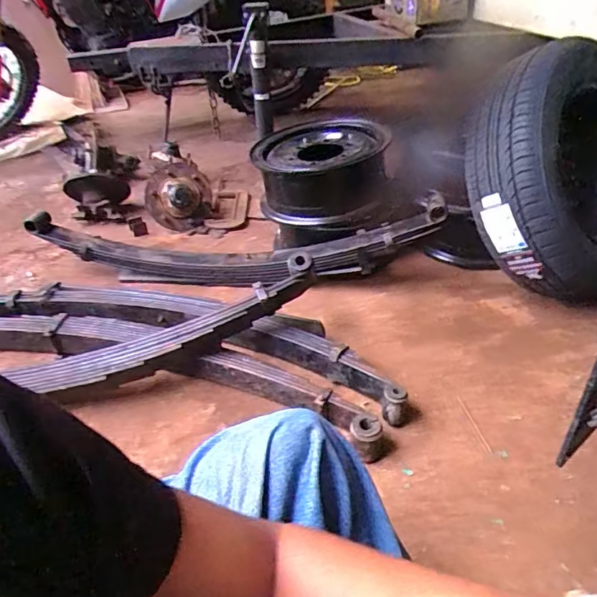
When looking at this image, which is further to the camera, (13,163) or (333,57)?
(13,163)

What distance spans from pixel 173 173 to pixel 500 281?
1121mm

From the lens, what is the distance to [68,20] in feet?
6.571

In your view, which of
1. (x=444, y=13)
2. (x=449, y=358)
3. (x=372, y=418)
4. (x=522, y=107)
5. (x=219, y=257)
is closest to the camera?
(x=372, y=418)

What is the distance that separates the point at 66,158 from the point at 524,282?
193.0 centimetres

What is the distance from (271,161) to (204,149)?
115.9cm

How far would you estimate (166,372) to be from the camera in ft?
3.874

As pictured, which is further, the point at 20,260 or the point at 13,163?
the point at 13,163

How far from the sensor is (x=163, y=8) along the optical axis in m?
2.067

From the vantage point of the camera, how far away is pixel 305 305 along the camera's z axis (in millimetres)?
1359

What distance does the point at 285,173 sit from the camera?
135.7 centimetres

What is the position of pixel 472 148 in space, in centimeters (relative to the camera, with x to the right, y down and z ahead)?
(42.0, -36.1, 117.6)

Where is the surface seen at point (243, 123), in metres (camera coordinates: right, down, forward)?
(-0.298, -0.953, 2.645)

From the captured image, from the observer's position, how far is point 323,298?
1.385m

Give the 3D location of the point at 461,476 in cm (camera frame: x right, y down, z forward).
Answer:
(31.7, 34.5, 94.5)

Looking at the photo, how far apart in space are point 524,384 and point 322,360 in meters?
0.471

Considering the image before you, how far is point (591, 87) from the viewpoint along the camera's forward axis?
1.229 metres

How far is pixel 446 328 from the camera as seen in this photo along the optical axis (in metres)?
1.269

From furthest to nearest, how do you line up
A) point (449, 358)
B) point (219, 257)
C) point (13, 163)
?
point (13, 163)
point (219, 257)
point (449, 358)

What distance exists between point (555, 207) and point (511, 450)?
52.3 cm

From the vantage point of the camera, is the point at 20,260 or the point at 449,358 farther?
the point at 20,260

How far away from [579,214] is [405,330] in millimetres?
498

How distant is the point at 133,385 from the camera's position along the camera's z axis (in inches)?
44.11
